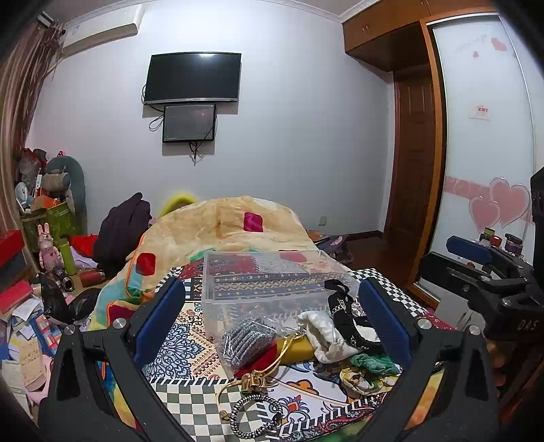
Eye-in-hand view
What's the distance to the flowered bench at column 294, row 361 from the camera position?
This photo doesn't show any flowered bench.
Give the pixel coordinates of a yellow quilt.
column 221, row 228
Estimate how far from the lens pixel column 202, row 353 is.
approximately 23.9 cm
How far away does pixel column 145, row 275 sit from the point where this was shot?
approximately 58.9 cm
